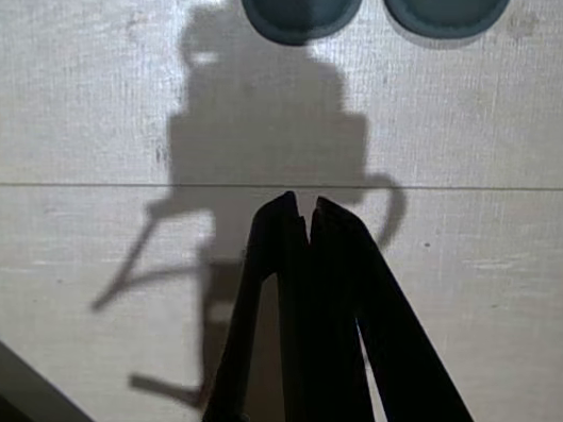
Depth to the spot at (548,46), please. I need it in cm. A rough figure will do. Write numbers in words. Forty-five centimetres
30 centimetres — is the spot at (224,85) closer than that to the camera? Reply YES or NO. NO
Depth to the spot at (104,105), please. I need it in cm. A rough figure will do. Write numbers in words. Forty-five centimetres
